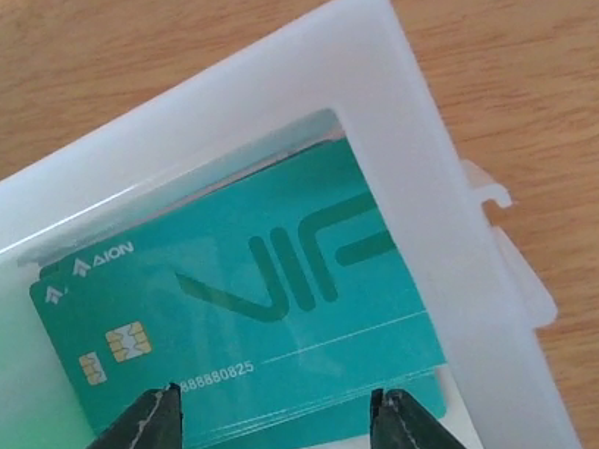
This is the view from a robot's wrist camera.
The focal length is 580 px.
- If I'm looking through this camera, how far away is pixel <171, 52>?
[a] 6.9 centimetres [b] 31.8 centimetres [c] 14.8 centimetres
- c
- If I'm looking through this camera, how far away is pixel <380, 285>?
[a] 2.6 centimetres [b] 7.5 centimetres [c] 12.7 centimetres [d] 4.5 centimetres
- c
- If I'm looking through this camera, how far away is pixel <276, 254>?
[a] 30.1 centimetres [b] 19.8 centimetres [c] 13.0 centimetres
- c
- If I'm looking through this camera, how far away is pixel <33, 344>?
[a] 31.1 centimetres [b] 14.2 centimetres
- b
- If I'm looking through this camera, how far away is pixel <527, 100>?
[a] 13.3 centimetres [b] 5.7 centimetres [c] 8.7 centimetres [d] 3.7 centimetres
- a
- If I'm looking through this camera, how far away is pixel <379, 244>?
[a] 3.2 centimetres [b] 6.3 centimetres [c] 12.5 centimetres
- c
